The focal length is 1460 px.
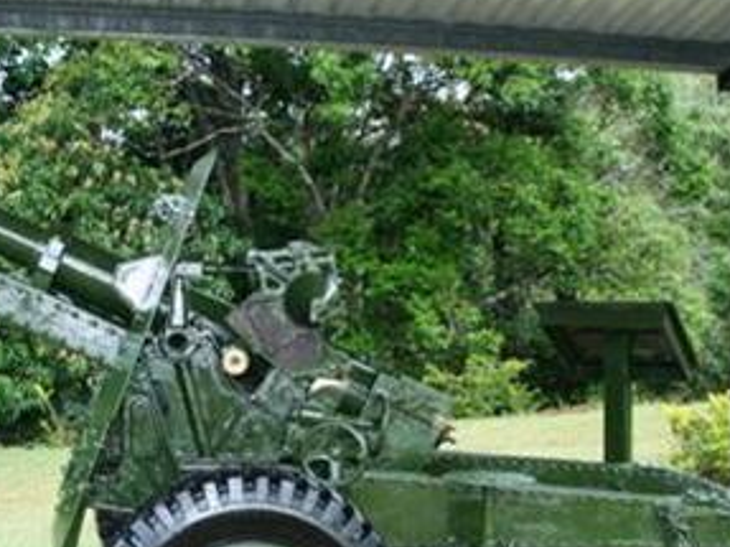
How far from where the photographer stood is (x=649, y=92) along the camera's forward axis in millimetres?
19384

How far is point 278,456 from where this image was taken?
4.79 m

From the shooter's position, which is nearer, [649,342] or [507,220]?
[649,342]

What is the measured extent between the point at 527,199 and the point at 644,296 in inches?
81.6

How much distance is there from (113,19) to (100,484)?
8.17ft

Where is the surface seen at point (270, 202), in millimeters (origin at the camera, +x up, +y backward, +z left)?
(895, -18532, 1192)

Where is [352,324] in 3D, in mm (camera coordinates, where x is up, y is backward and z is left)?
(-611, -17482, 154)

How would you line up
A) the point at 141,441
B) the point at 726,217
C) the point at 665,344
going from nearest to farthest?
the point at 141,441, the point at 665,344, the point at 726,217

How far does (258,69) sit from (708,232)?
8.00 meters

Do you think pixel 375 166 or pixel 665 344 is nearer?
pixel 665 344

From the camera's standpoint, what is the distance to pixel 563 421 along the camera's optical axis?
1456 cm

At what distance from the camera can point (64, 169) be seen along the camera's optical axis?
611 inches

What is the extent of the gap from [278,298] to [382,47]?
2.38 meters

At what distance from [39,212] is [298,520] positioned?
11572 millimetres

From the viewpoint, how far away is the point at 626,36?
22.7 feet

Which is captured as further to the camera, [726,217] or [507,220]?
[726,217]

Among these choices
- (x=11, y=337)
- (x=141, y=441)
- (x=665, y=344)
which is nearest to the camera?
(x=141, y=441)

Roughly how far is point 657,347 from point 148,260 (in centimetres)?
244

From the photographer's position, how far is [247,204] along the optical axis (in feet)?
61.4

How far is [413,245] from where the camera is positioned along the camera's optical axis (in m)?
17.6

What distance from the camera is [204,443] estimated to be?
4.77 m

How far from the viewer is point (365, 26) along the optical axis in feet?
21.9

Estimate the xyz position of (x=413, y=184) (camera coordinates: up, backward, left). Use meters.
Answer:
(1.06, -17.62, -0.58)
